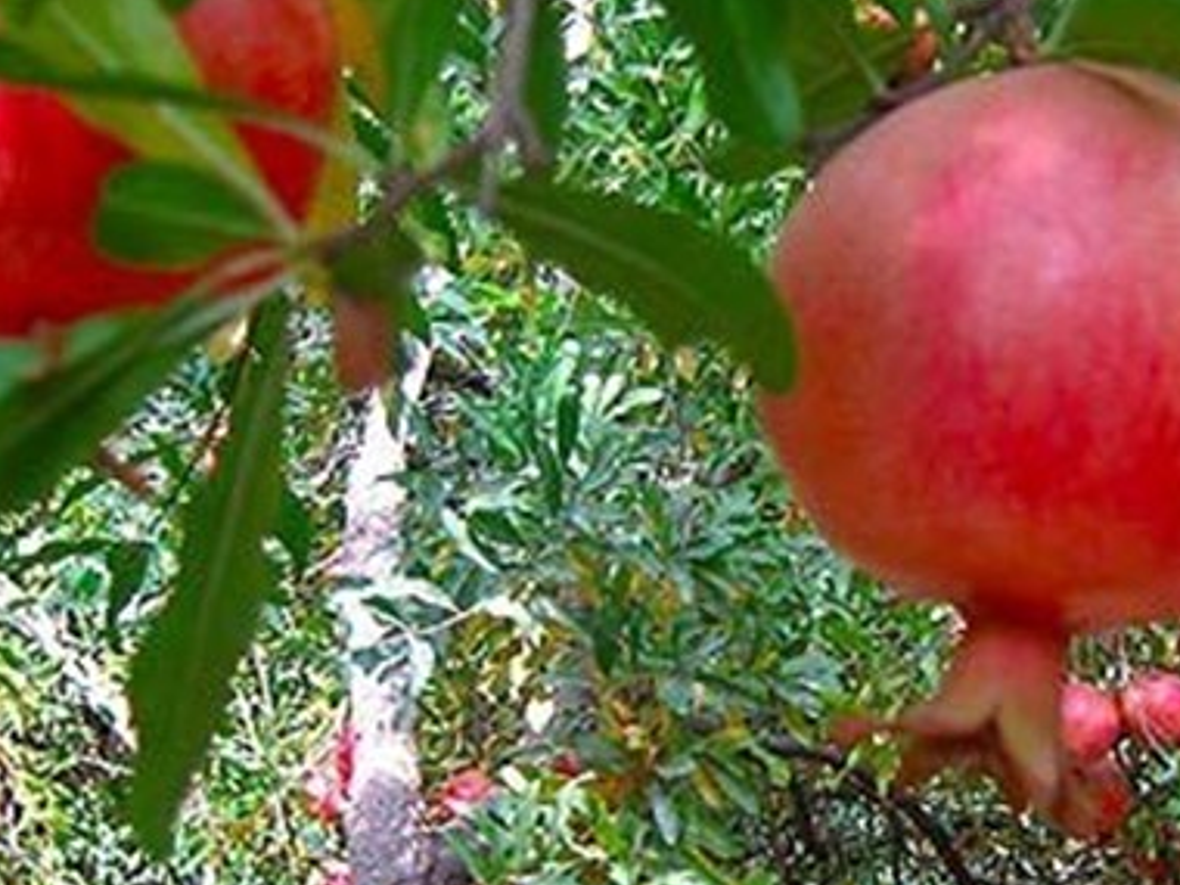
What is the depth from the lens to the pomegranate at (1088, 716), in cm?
249.2
